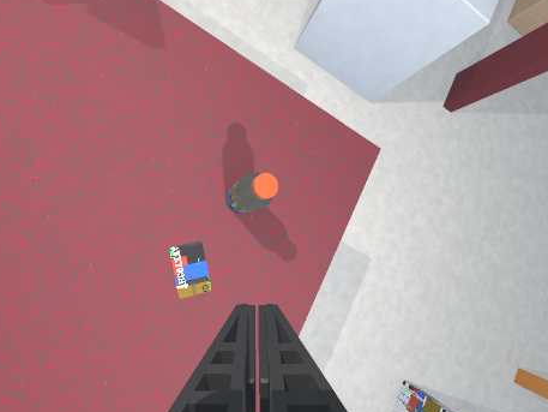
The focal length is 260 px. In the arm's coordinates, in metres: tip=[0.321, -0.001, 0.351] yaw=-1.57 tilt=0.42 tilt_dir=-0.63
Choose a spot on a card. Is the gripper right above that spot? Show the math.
Card: at (190, 269)
Where the gripper would land: (200, 241)
Error right in the image ≈ -0.017 m
Error up in the image ≈ -0.046 m
Image right, in the arm's axes = (cos(yaw), sin(yaw)) = (cos(-1.57), sin(-1.57)) = (0.001, -1.000)
Image up, in the arm's axes = (-sin(yaw), cos(yaw)) = (1.000, 0.001)
Move = error right × image right + error up × image up = -0.017 × (0.001, -1.000) + (-0.046) × (1.000, 0.001) = (-0.046, 0.017) m
Goal = tip + move = (0.321, -0.001) + (-0.046, 0.017) = (0.275, 0.016) m
Distance to move = √((-0.046)² + 0.017²) = 0.049 m
Lined up (within 0.02 m)? 0.049 ≥ 0.02, so no
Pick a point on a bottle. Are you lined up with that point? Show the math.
Bottle: at (246, 193)
Where the gripper would land: (200, 241)
Error right in the image ≈ 0.051 m
Error up in the image ≈ 0.067 m
Image right, in the arm's axes = (cos(yaw), sin(yaw)) = (cos(-1.57), sin(-1.57)) = (0.001, -1.000)
Image up, in the arm's axes = (-sin(yaw), cos(yaw)) = (1.000, 0.001)
Move = error right × image right + error up × image up = 0.051 × (0.001, -1.000) + 0.067 × (1.000, 0.001) = (0.067, -0.051) m
Goal = tip + move = (0.321, -0.001) + (0.067, -0.051) = (0.388, -0.052) m
Distance to move = √(0.067² + (-0.051)²) = 0.084 m
Lined up (within 0.02 m)? 0.084 ≥ 0.02, so no
